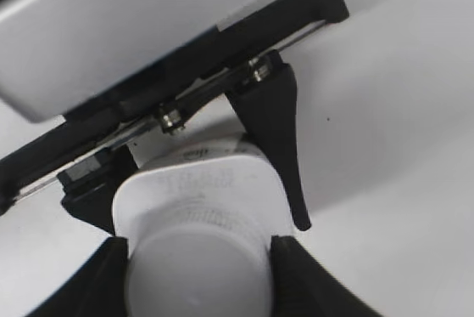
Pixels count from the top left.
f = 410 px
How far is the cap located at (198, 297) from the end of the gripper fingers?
0.020 m
